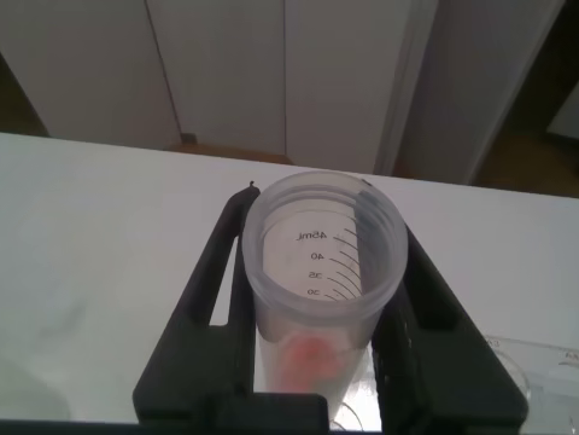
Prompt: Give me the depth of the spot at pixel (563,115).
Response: 4.3 feet

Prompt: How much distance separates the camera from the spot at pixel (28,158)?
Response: 1.2 feet

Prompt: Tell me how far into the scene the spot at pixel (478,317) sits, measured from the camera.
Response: 0.9 feet

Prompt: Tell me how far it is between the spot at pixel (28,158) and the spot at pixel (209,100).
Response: 3.2 feet

